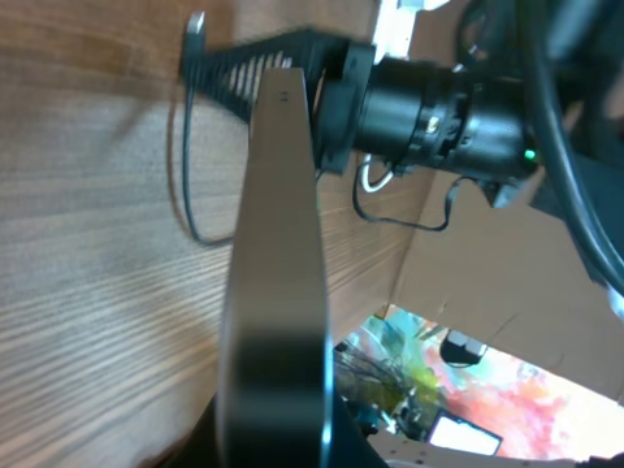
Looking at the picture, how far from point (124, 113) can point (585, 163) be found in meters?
0.228

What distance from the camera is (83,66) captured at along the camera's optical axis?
0.195 metres

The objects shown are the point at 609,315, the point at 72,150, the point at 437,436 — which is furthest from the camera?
the point at 437,436

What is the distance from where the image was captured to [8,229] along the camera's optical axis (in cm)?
19.1

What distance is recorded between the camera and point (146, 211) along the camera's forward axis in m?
0.263

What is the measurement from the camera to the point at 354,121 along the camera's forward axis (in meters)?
0.208

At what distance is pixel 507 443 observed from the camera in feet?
7.605

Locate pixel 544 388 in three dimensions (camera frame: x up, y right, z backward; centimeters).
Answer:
(-78.0, 116.7, -222.2)

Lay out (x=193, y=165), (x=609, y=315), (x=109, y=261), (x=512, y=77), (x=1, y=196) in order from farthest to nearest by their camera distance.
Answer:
(x=609, y=315), (x=193, y=165), (x=109, y=261), (x=512, y=77), (x=1, y=196)

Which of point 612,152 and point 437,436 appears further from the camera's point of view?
point 437,436

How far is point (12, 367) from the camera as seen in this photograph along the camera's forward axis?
21.9cm

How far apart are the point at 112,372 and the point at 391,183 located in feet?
1.632

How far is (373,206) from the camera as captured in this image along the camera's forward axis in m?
0.638

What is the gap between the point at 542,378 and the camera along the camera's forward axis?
7.289ft

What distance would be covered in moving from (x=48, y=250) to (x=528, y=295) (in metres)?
0.853

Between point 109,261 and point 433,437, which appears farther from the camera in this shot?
point 433,437

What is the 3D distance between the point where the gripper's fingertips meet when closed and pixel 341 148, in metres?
0.143

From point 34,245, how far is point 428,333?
2329 mm

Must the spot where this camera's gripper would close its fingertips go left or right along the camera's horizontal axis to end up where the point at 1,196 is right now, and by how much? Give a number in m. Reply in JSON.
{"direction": "left", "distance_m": 0.135}

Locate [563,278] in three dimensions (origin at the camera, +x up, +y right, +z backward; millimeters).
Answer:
(-83, 463, -817)

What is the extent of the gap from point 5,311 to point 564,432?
2.629 m

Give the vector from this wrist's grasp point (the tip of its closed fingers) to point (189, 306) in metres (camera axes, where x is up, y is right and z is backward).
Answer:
(-0.025, -0.092, -0.244)

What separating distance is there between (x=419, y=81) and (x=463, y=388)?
8.189ft

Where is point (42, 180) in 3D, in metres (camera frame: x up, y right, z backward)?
(0.027, -0.134, -0.197)

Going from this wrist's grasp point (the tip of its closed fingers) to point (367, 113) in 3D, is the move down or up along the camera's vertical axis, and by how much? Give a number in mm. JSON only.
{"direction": "up", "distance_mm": 97}

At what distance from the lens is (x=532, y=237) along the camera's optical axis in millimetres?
830

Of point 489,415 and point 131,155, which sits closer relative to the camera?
point 131,155
